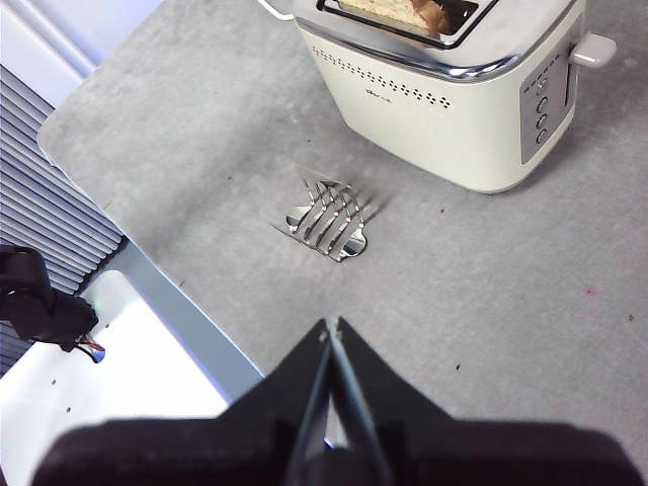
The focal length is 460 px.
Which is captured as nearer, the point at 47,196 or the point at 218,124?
the point at 218,124

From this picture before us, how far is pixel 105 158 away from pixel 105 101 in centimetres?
13.6

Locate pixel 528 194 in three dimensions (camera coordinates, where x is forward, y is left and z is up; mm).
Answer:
(459, -196, 47)

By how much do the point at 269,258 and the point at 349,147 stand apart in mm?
170

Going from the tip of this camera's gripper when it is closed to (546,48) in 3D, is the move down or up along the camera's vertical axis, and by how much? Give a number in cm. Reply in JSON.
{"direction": "up", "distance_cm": 17.0}

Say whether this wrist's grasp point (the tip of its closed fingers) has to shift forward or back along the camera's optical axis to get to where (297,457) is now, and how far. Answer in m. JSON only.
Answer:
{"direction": "back", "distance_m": 0.048}

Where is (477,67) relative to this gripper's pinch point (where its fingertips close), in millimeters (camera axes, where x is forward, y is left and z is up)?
(204, -102, 154)

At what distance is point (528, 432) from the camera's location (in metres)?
0.056

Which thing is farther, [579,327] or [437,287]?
[437,287]

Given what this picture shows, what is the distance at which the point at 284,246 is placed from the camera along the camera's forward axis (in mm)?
536

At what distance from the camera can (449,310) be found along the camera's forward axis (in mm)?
436

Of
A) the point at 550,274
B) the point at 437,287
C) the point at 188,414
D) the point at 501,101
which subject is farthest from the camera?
the point at 188,414

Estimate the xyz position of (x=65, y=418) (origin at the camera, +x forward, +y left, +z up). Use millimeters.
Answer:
(539, 314, -209)

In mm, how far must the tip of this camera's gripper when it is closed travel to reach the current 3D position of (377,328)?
338

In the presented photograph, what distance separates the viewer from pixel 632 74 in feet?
1.566

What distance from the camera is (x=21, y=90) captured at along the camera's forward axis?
1228 millimetres

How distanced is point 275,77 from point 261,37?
0.335 feet

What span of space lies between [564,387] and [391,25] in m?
0.327

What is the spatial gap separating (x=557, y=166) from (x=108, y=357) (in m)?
0.549

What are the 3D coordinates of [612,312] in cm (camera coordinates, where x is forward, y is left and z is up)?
(38.7, -23.6, -6.0)

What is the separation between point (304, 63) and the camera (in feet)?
2.188

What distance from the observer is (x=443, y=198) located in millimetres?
490

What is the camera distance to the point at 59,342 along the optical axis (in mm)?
551

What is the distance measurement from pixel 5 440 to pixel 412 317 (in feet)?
1.704

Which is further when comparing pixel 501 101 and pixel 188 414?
pixel 188 414

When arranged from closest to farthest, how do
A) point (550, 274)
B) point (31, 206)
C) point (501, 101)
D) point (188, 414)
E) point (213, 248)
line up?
point (501, 101), point (550, 274), point (188, 414), point (213, 248), point (31, 206)

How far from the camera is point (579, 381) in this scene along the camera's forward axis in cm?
37.3
